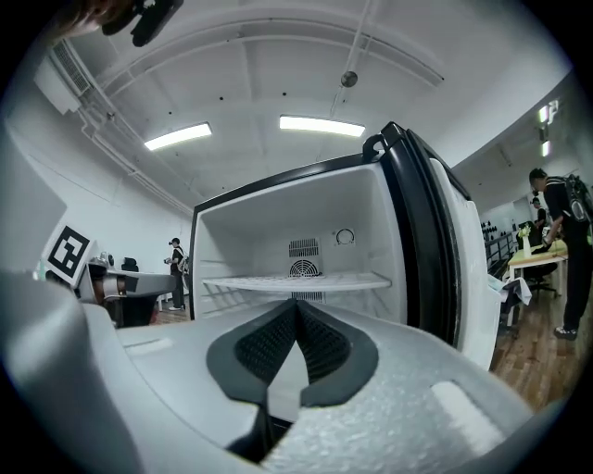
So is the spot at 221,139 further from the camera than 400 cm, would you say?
no
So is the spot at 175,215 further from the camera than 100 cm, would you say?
yes
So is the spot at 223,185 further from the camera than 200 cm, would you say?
yes
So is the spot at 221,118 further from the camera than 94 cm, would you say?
yes
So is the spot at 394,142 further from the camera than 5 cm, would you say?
yes
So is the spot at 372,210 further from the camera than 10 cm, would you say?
yes
